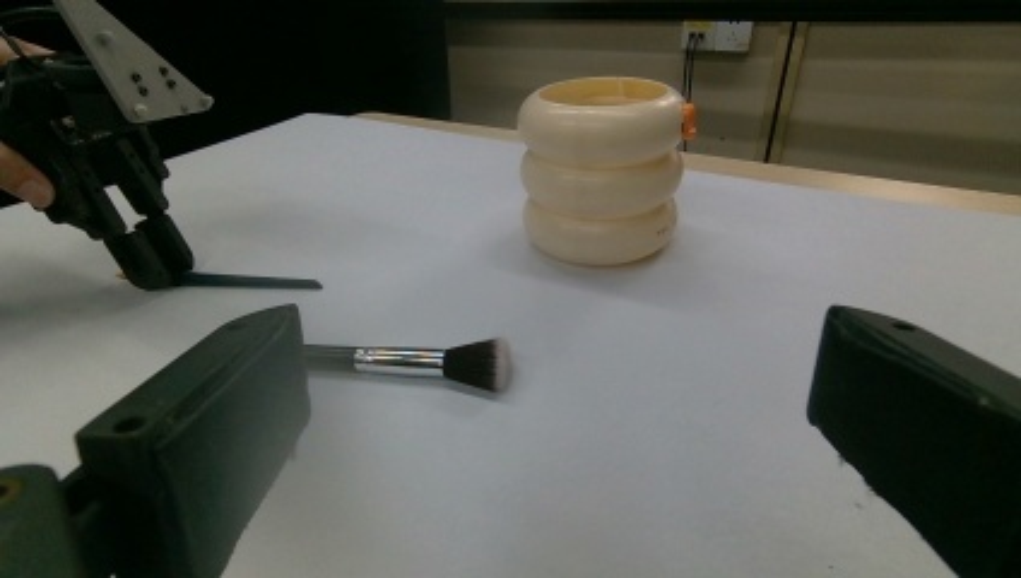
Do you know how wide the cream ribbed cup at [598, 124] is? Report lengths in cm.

9.7 centimetres.

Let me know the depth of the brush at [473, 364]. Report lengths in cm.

24.3 centimetres.

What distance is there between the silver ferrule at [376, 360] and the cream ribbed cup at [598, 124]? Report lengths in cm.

16.9 centimetres.

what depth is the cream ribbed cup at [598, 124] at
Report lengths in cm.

28.1 centimetres.

